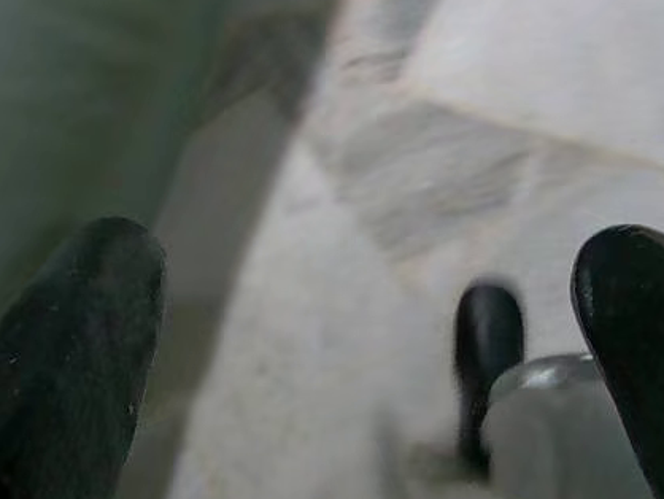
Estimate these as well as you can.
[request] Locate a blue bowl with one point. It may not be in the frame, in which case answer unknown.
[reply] unknown
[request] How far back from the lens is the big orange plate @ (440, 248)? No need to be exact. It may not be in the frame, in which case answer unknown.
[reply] unknown
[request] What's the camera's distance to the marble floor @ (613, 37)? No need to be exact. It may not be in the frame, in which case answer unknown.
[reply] about 66 centimetres
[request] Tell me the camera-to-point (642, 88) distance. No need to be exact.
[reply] about 66 centimetres
